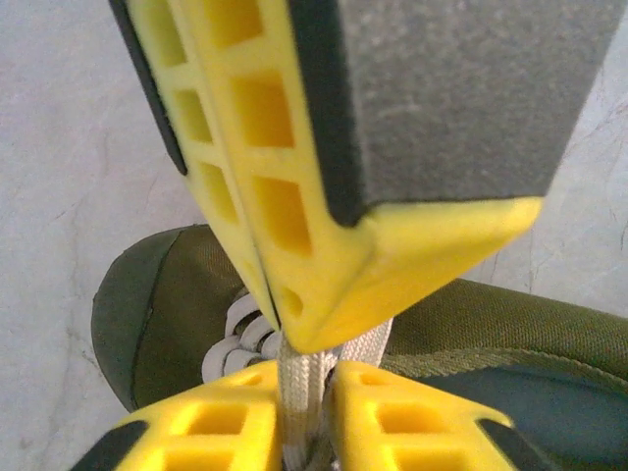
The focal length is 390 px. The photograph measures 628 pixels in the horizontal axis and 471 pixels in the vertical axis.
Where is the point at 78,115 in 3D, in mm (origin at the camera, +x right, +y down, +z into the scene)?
(-181, -96, 302)

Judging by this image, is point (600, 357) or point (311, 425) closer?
point (311, 425)

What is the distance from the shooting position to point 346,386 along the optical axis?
7.7cm

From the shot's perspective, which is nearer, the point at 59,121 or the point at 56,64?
the point at 59,121

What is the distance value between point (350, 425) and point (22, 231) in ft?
1.00

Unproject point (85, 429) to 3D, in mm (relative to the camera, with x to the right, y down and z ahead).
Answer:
(-121, 104, 206)

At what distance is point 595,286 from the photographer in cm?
15.6

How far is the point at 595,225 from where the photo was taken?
0.16m

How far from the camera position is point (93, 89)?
307 millimetres

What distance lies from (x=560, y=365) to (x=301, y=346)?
0.09m

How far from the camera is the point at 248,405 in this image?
70 millimetres

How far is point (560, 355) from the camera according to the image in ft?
0.36

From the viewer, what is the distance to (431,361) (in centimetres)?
11.6

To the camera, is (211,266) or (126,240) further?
(126,240)

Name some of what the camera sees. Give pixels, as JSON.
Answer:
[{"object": "flat lace strand", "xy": [299, 388]}]

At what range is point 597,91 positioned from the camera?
18.2cm

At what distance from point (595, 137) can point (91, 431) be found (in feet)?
0.96

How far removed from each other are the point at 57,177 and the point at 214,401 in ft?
0.93
